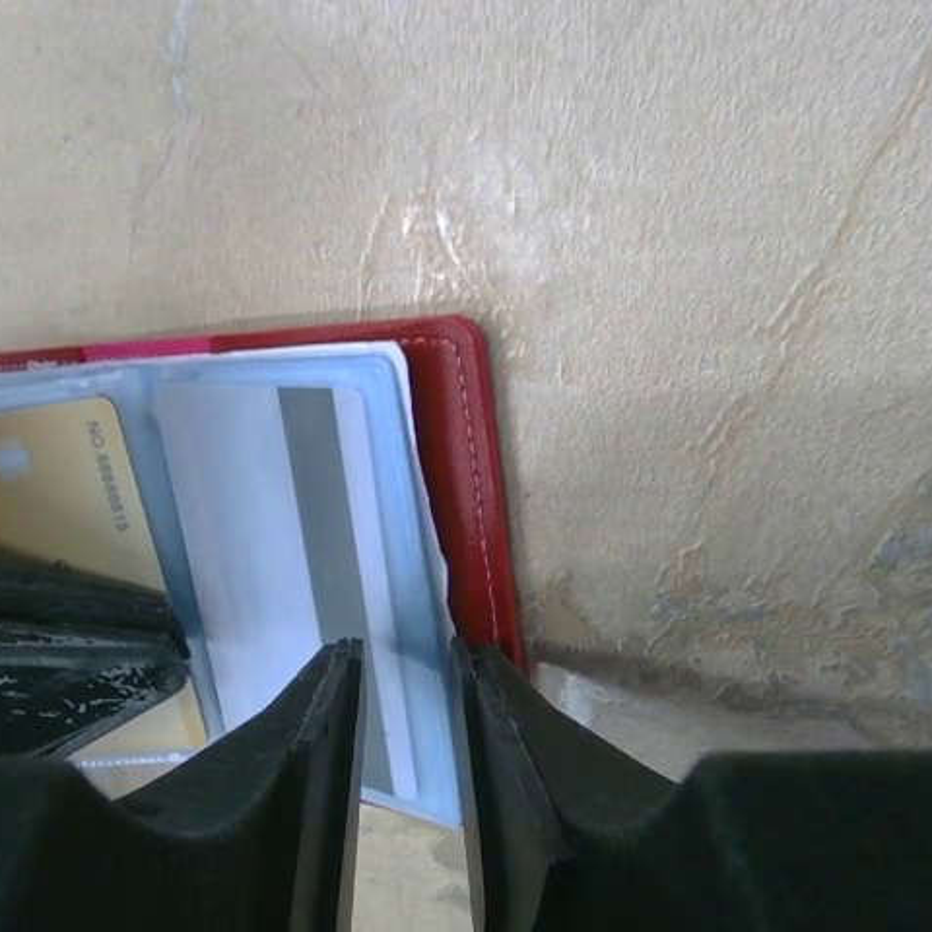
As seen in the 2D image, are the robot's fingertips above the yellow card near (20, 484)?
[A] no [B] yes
A

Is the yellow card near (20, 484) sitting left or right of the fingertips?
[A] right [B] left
B

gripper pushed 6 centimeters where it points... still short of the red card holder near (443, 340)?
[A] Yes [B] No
B

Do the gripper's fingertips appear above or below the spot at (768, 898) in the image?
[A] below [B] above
B

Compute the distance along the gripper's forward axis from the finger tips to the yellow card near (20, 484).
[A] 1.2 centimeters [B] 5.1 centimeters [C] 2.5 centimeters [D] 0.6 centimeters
B

